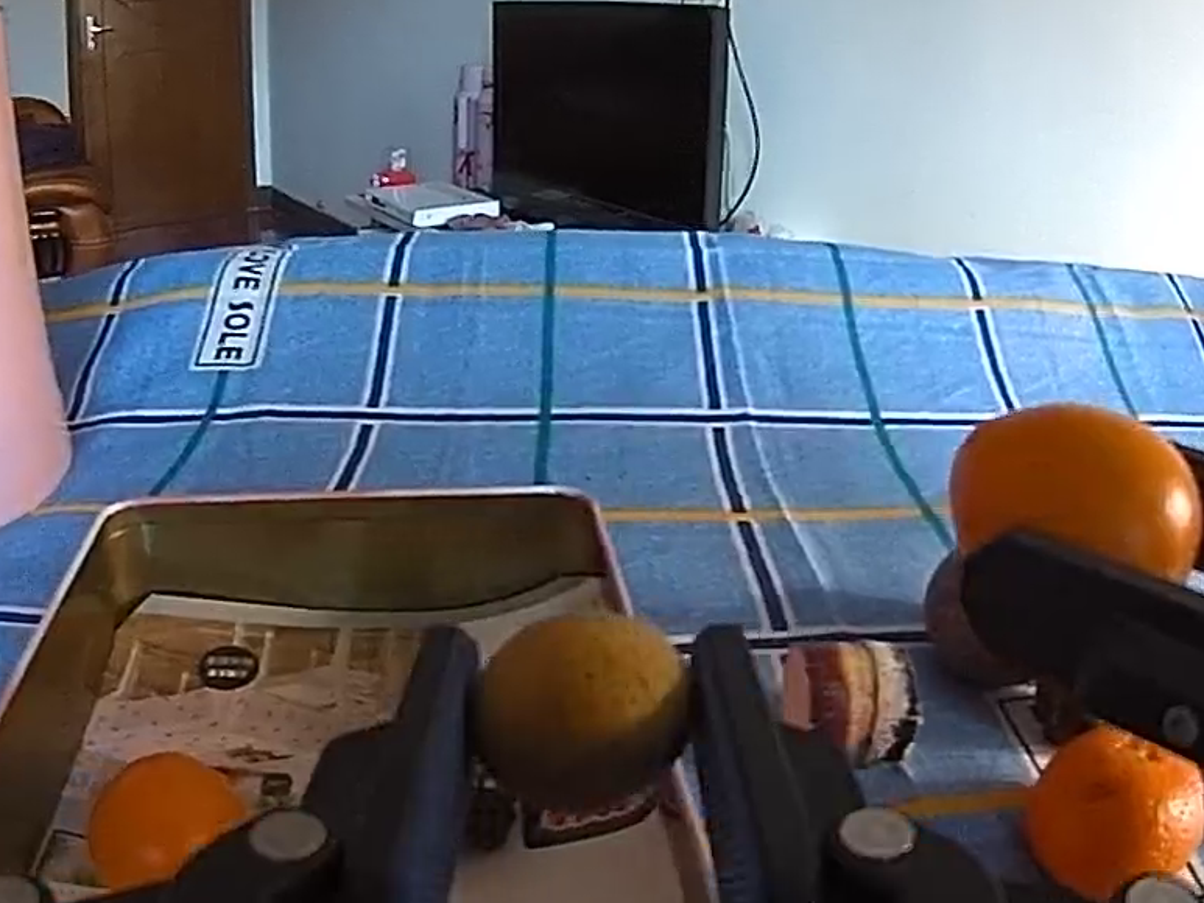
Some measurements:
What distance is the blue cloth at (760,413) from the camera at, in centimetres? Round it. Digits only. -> 43
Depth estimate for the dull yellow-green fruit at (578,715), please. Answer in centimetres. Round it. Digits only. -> 10
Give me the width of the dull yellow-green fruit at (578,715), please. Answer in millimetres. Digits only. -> 25
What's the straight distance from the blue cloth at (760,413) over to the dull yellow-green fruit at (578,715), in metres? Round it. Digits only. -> 0.34
